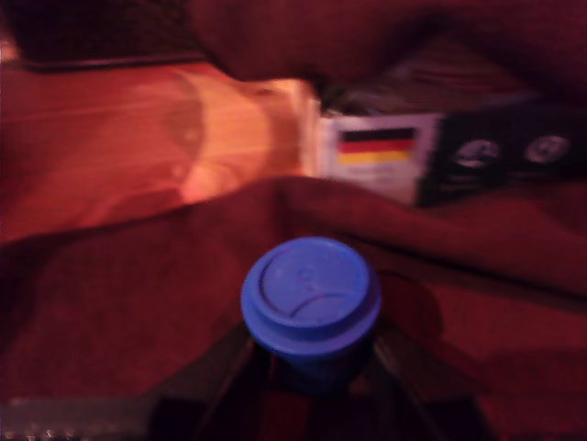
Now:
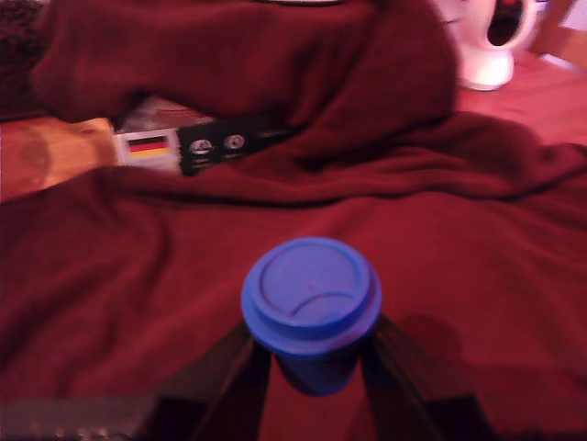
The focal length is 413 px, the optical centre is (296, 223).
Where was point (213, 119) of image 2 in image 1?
[527, 99]
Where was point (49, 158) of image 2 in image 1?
[204, 132]
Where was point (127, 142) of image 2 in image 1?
[341, 135]
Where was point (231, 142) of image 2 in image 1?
[540, 150]
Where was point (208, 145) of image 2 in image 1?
[493, 152]
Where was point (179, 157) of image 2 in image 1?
[425, 169]
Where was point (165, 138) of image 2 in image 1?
[414, 132]
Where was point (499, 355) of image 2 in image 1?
out of view
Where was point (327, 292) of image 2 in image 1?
moved
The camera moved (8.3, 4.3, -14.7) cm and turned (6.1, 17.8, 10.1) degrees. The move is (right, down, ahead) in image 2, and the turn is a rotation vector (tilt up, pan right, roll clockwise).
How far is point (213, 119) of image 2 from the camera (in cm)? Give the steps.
In image 1: (527, 99)
Lens distortion: small
Corrected for the turn = (527, 99) rotated by (-6.1, -17.8, -10.1) degrees = (358, 133)
Parallax in x = 358 - 213 = 145 px
Pixels from centre = 358 - 296 = 62 px
Depth = (focal length * move right - pixels from centre * move ahead) / parallax = (413 * 8.3 - 62 * (-14.7)) / 145 = (3427.9 - (-911.4)) / 145 = 4339.3 / 145 = 29.9 cm
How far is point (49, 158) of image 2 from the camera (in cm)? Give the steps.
In image 1: (204, 132)
Lens distortion: small
Corrected for the turn = (204, 132) rotated by (-6.1, -17.8, -10.1) degrees = (44, 200)
Parallax in y = 200 - 158 = 42 px
Pixels from centre = 200 - 223 = -23 px
Depth = (focal length * move down - pixels from centre * move ahead) / parallax = (413 * 4.3 - (-23) * (-14.7)) / 42 = (1775.9 - 338.1) / 42 = 1437.8 / 42 = 34.2 cm
